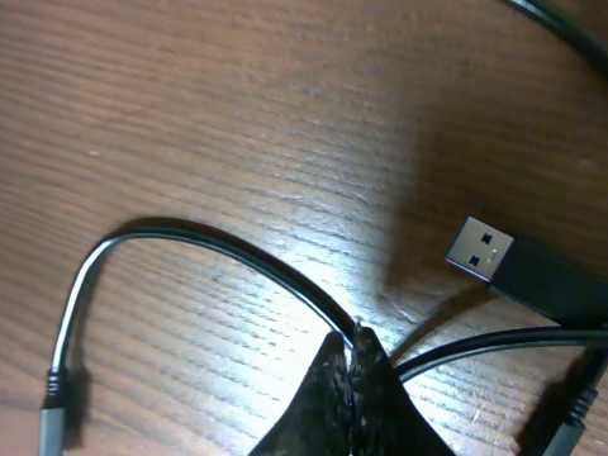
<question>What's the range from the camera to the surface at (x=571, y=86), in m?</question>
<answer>The camera is 0.093 metres from the surface at (x=571, y=86).</answer>
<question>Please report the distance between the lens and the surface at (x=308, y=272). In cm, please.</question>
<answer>Roughly 12.2 centimetres.</answer>
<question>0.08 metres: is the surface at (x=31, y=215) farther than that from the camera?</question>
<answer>Yes</answer>
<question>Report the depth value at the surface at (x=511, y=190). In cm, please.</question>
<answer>The surface at (x=511, y=190) sits about 10.1 centimetres away.</answer>
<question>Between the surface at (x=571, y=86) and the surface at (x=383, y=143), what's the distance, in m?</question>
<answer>About 0.047 metres apart.</answer>
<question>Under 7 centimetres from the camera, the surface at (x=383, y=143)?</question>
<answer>No</answer>
